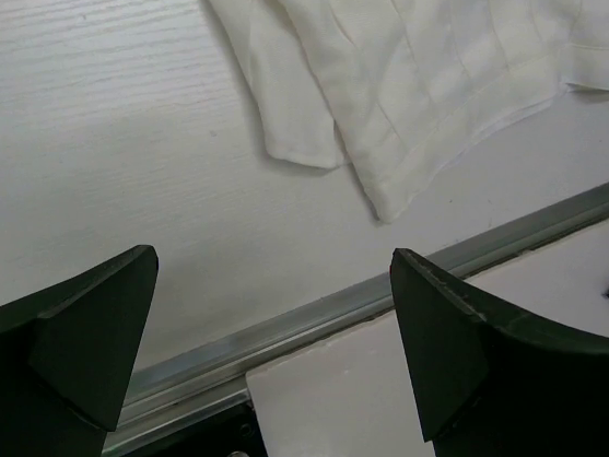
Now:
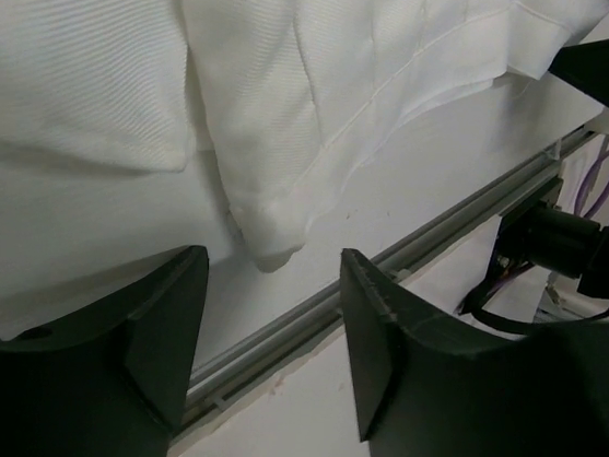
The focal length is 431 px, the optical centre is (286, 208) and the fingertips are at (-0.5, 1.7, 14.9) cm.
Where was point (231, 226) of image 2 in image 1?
[367, 200]
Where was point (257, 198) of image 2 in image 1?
[374, 181]
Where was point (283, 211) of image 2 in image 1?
[390, 189]
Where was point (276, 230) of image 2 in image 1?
[388, 200]
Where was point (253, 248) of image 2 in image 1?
[378, 211]
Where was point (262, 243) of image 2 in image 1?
[382, 207]
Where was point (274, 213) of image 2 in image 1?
[385, 189]
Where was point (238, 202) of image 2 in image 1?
[368, 187]
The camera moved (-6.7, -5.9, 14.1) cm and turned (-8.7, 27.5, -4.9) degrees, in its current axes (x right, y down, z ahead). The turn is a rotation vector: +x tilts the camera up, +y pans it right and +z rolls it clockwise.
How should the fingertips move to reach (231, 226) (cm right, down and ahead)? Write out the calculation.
Same point in image 1: (367, 200)
Lens distortion: small
With the camera's turn undone = (367, 200) rotated by (8.7, -27.5, 4.9) degrees = (158, 130)
Shift in y = 130 − 226 = -96 px
Pixels from centre = 130 − 208 = -78 px
Depth = (focal length × move down − pixels from centre × move ahead) ÷ shift = (431 × (-5.9) − (-78) × 14.1) ÷ (-96) = (-2542.9 − (-1099.8)) ÷ (-96) = -1443.1 ÷ (-96) = 15.0 cm
Right of the camera = (x − centre x) × depth ÷ focal length = (231 − 286) × 15.0 ÷ 431 = -1.9 cm
Down from the camera = (y − centre y) × depth ÷ focal length = (226 − 208) × 15.0 ÷ 431 = 0.6 cm
Offset = (right, down, depth) − fingertips = (-1.9, 0.6, 15.0) − (-0.5, 1.7, 14.9) = (-1.4, -1.1, 0.1) cm
Between the fingers? maybe
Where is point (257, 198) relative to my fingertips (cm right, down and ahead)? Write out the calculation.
Same point in image 1: (374, 181)
Lens distortion: small
With the camera's turn undone = (374, 181) rotated by (8.7, -27.5, 4.9) degrees = (167, 111)
Shift in x = 167 − 257 = -90 px
Pixels from centre = 167 − 286 = -119 px
Depth = (focal length × move right − pixels from centre × move ahead) ÷ shift = (431 × (-6.7) − (-119) × 14.1) ÷ (-90) = (-2887.7 − (-1677.9)) ÷ (-90) = -1209.8 ÷ (-90) = 13.4 cm
Right of the camera = (x − centre x) × depth ÷ focal length = (257 − 286) × 13.4 ÷ 431 = -0.9 cm
Down from the camera = (y − centre y) × depth ÷ focal length = (198 − 208) × 13.4 ÷ 431 = -0.3 cm
Offset = (right, down, depth) − fingertips = (-0.9, -0.3, 13.4) − (-0.5, 1.7, 14.9) = (-0.4, -2.0, -1.5) cm
Between the fingers? no
